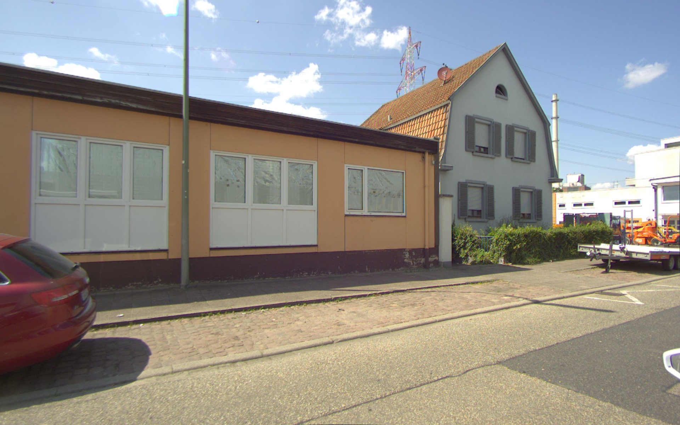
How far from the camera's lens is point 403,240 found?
35.9ft

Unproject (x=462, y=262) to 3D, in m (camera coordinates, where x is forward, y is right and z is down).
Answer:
(12.04, 4.12, 1.59)

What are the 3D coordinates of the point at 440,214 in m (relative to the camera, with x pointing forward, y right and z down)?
(11.64, 3.27, -0.03)

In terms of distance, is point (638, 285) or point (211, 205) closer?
point (211, 205)

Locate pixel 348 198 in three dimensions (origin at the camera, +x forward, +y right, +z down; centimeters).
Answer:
(999, 18, -46)

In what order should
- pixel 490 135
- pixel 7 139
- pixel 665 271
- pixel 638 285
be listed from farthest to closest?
pixel 490 135, pixel 665 271, pixel 638 285, pixel 7 139

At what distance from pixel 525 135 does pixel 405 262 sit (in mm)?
12869

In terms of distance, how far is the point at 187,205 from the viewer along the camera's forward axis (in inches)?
304

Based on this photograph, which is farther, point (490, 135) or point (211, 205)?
point (490, 135)

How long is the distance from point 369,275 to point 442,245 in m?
3.78

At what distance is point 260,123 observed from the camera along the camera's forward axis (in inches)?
340

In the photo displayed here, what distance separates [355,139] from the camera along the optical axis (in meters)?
10.0

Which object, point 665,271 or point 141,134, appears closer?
point 141,134

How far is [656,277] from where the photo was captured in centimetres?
1001

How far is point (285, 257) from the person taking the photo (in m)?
8.92

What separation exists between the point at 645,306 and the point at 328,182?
716 centimetres

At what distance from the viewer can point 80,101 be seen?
6.74 m

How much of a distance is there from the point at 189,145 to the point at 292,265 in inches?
144

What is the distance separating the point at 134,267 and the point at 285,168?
4.06 m

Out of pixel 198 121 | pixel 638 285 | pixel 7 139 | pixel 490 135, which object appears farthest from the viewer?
pixel 490 135

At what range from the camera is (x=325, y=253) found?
9553 mm

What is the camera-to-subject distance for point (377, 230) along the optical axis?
1041 centimetres

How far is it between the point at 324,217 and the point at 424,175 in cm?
389
